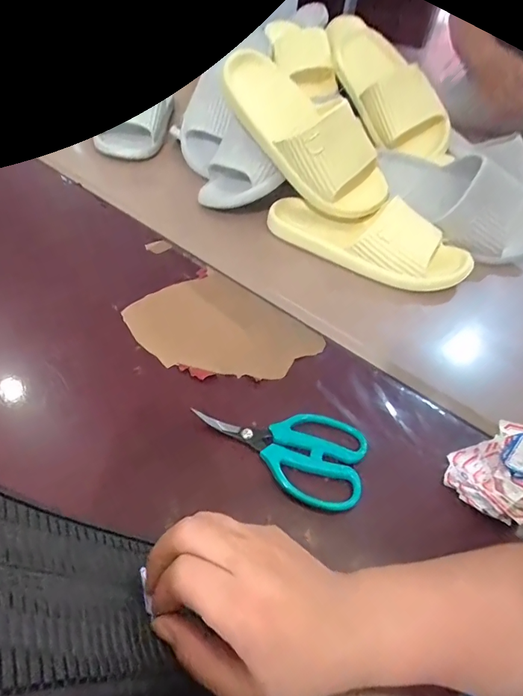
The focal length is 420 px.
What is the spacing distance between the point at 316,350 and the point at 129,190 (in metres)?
0.406

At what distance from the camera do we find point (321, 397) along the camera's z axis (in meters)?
0.420

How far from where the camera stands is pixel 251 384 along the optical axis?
1.351 feet

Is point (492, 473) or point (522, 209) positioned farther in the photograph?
point (522, 209)

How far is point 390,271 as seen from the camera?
515mm

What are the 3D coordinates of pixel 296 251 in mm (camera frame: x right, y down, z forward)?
(47, -132, 576)

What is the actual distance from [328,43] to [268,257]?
0.414m

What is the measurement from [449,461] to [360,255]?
0.265 metres

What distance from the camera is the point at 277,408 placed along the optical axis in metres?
0.405

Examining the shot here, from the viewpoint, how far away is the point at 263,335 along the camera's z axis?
46.4cm

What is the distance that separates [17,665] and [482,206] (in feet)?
2.613

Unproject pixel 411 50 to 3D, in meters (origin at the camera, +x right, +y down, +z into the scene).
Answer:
(0.392, -0.778, 1.109)

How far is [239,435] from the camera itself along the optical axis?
0.371 meters

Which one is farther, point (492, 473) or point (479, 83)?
point (479, 83)

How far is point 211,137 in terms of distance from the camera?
635 millimetres

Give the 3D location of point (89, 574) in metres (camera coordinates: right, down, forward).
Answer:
(-0.088, 0.116, 0.217)

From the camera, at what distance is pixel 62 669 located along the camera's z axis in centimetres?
16.8

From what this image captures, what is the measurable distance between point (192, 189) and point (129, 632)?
0.573 metres

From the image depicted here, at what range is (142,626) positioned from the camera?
0.720 feet

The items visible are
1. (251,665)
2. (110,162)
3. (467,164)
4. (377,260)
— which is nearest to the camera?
(251,665)

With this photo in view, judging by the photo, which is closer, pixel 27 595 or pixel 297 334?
pixel 27 595

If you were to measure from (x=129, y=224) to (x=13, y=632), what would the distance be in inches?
20.59

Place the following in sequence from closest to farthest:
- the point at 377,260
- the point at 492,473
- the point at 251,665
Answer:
the point at 251,665 → the point at 492,473 → the point at 377,260
